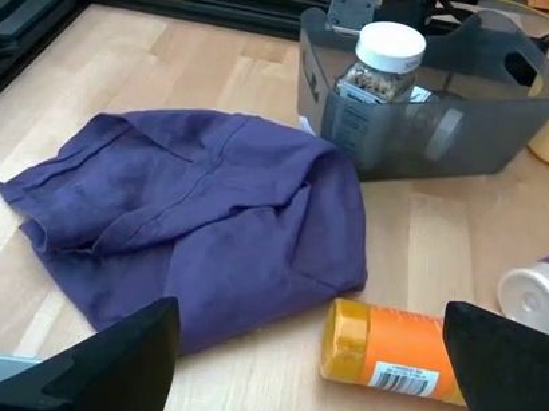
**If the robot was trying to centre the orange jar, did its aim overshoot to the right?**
No

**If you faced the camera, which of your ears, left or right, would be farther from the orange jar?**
Right

